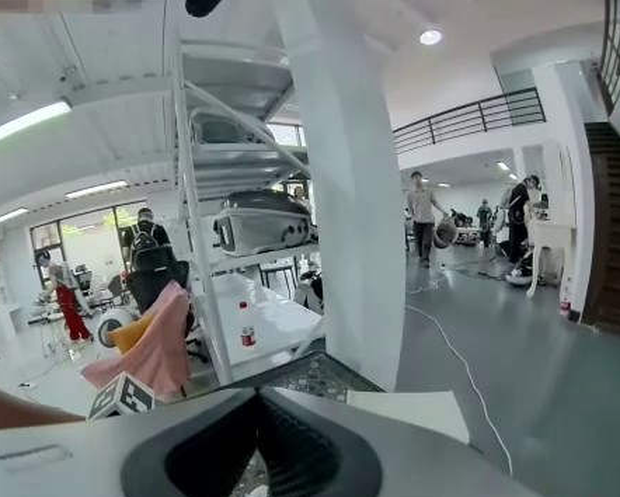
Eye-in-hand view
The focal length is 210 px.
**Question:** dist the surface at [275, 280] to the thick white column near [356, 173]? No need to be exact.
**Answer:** 2.5 metres

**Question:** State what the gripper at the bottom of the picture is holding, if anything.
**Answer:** nothing visible

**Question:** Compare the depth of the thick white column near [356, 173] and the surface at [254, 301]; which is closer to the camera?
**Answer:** the thick white column near [356, 173]

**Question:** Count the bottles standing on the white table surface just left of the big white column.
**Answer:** one

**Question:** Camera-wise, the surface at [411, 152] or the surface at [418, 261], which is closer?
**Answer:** the surface at [418, 261]

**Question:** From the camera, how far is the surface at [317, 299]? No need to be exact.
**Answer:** 1.6 metres

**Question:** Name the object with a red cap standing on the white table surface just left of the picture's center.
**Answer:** a bottle

